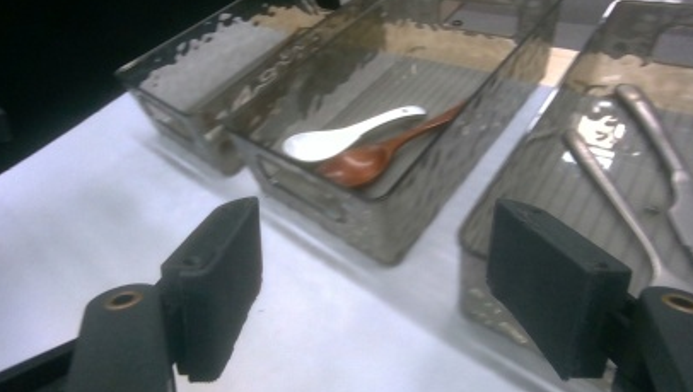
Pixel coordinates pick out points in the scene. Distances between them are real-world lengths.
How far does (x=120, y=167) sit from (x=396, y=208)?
33.1cm

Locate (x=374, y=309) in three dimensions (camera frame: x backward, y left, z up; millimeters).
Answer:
(-243, -18, -74)

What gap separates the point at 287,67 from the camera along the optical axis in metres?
0.347

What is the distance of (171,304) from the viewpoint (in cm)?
6.6

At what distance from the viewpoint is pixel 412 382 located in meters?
0.211

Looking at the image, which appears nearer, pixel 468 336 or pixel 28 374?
pixel 28 374

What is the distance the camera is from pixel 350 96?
38.4 cm

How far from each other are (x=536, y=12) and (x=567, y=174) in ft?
0.496

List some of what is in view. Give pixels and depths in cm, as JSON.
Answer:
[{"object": "metal forks", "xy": [608, 186], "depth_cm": 26.4}, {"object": "brown wooden spoon", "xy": [381, 152], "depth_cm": 31.0}, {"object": "white spoon", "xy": [347, 135], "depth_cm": 33.5}]

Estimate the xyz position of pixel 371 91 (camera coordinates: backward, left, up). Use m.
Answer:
(-0.393, -0.026, 0.111)

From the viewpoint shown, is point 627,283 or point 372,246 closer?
point 627,283

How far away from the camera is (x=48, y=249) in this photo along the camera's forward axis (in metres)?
0.340

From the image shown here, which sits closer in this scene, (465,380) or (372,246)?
(465,380)

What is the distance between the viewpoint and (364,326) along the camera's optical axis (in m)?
0.237

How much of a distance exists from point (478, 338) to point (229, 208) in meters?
0.185

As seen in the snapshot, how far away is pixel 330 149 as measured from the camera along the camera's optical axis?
32.5 centimetres

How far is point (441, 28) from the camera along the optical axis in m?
0.397

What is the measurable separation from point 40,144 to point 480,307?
24.84 inches
